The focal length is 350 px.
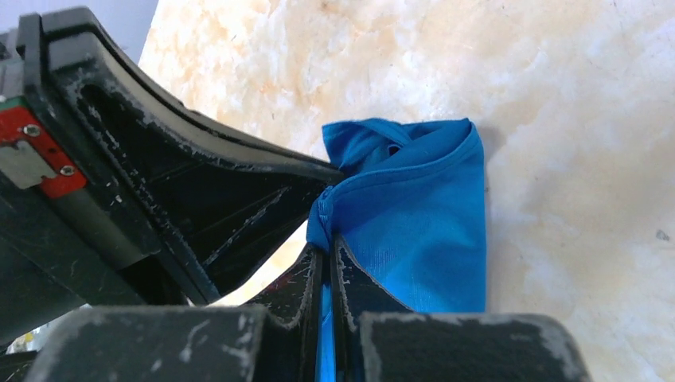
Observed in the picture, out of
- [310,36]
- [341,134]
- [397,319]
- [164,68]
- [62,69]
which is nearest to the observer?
[397,319]

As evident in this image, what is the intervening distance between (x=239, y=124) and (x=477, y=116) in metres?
0.189

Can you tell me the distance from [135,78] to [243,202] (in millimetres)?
56

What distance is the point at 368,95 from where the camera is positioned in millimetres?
204

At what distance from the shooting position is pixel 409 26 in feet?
0.617

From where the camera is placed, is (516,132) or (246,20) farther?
(246,20)

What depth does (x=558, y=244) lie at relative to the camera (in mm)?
144

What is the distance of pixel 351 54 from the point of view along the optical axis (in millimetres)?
212

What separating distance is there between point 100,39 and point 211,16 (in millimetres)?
253

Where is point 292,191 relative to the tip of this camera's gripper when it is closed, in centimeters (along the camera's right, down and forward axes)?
(-1.6, -2.1, 0.1)

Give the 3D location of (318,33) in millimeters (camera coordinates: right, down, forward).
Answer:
(-13, -107, 230)

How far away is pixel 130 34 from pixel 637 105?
0.508 meters

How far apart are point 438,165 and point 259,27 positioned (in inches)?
7.78

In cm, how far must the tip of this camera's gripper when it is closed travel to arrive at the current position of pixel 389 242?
3.0

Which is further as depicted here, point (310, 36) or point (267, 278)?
point (267, 278)

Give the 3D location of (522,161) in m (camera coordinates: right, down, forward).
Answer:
(0.083, -0.014, 0.153)

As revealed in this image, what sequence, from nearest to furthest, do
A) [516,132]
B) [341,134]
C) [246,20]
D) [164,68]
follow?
1. [516,132]
2. [341,134]
3. [246,20]
4. [164,68]

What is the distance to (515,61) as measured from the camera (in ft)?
0.509

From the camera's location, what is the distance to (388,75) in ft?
0.644

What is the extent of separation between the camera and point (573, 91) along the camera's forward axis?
0.464 feet

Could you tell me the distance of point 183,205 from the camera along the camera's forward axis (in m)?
0.117

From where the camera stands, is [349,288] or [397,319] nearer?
[397,319]

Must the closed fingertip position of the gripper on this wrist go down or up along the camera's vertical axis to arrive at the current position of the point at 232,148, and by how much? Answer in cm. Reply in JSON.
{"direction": "up", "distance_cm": 3.6}

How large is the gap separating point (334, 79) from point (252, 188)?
0.116 metres

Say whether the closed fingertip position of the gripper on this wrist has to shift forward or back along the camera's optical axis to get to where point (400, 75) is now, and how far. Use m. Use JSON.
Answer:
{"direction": "forward", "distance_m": 0.042}

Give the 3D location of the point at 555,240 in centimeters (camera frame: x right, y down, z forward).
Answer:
(9.2, 2.0, 14.5)

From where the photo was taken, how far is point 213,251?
0.127 metres
